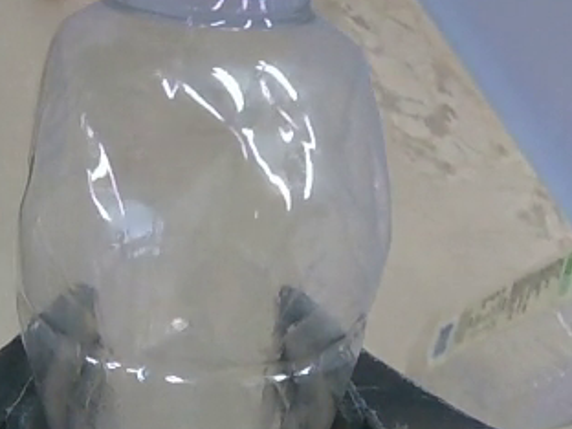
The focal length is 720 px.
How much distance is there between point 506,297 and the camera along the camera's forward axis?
477 mm

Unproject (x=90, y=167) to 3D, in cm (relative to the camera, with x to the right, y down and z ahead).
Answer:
(-2.1, -0.5, 7.6)

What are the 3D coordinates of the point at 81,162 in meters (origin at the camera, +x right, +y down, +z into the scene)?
(-0.022, -0.006, 0.077)

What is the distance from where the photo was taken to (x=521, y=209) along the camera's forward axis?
2.274ft

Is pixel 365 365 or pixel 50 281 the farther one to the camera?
pixel 365 365

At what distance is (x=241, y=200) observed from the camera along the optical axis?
0.08m

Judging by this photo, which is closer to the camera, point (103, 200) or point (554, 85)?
point (103, 200)

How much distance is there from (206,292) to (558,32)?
27.96 inches

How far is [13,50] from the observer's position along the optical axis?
1.700 ft

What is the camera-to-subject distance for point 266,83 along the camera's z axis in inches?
3.10

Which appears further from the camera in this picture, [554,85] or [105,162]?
[554,85]

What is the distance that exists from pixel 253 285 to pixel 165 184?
0.047 feet

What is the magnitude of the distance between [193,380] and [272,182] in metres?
0.02

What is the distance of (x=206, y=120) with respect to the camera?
0.08 meters

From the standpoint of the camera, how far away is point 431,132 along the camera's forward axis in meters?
0.69

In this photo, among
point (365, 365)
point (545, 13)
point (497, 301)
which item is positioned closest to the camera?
point (365, 365)

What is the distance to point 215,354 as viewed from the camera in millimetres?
79

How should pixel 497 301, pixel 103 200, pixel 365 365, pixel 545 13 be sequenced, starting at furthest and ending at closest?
1. pixel 545 13
2. pixel 497 301
3. pixel 365 365
4. pixel 103 200

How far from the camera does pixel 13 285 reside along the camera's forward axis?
0.44 metres

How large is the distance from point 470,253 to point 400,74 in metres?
0.19

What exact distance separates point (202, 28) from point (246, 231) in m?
0.02

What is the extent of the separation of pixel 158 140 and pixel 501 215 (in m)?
0.64

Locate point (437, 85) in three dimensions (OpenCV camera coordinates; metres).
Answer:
(0.145, -0.126, 0.727)
